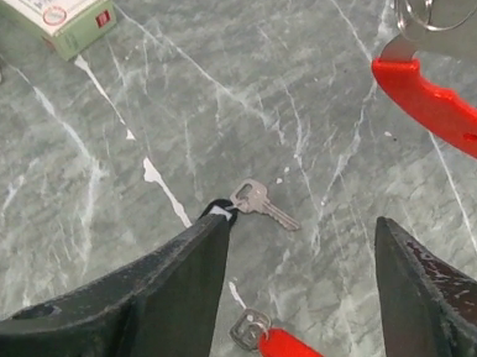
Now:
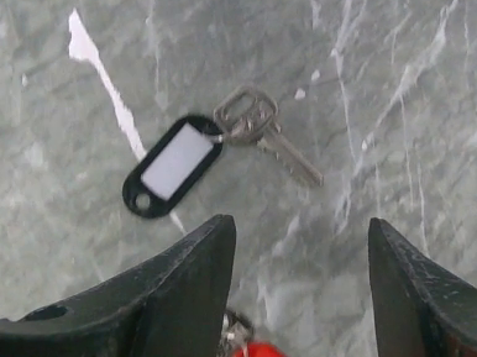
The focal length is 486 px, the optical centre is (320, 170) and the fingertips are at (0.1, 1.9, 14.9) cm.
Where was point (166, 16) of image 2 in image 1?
[197, 152]
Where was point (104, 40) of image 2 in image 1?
[163, 169]
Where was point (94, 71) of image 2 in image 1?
[159, 186]
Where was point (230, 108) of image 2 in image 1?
[239, 194]
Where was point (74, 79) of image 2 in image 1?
[148, 192]
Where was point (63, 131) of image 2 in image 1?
[144, 220]
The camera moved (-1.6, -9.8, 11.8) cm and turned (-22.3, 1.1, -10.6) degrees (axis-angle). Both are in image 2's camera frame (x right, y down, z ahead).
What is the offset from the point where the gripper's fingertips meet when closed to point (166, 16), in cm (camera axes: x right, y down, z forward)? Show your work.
Same point in image 1: (197, 152)
Lens distortion: small
Corrected for the turn = (197, 152) rotated by (22.3, -1.1, 10.6) degrees = (198, -77)
Shift in y = -77 - 16 = -93 px
Pixels from centre = -77 - 170 = -247 px
Depth = (focal length * move down - pixels from centre * move ahead) / shift = (486 * (-9.8) - (-247) * 11.8) / (-93) = (-4762.8 - (-2914.6)) / (-93) = -1848.2 / (-93) = 19.9 cm
Right of the camera = (x - centre x) * depth / focal length = (166 - 320) * 19.9 / 486 = -6.3 cm
Down from the camera = (y - centre y) * depth / focal length = (16 - 170) * 19.9 / 486 = -6.3 cm
From the fingertips = (right, down, depth) - fingertips = (-6.3, -6.3, 19.9) - (0.1, 1.9, 14.9) = (-6.4, -8.2, 5.0) cm
Between the fingers? no
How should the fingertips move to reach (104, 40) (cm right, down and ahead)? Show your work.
Same point in image 1: (163, 169)
Lens distortion: small
Corrected for the turn = (163, 169) rotated by (22.3, -1.1, 10.6) degrees = (159, -64)
Shift in y = -64 - 40 = -104 px
Pixels from centre = -64 - 170 = -234 px
Depth = (focal length * move down - pixels from centre * move ahead) / shift = (486 * (-9.8) - (-234) * 11.8) / (-104) = (-4762.8 - (-2761.2)) / (-104) = -2001.6 / (-104) = 19.2 cm
Right of the camera = (x - centre x) * depth / focal length = (104 - 320) * 19.2 / 486 = -8.5 cm
Down from the camera = (y - centre y) * depth / focal length = (40 - 170) * 19.2 / 486 = -5.1 cm
From the fingertips = (right, down, depth) - fingertips = (-8.5, -5.1, 19.2) - (0.1, 1.9, 14.9) = (-8.6, -7.0, 4.3) cm
Between the fingers? no
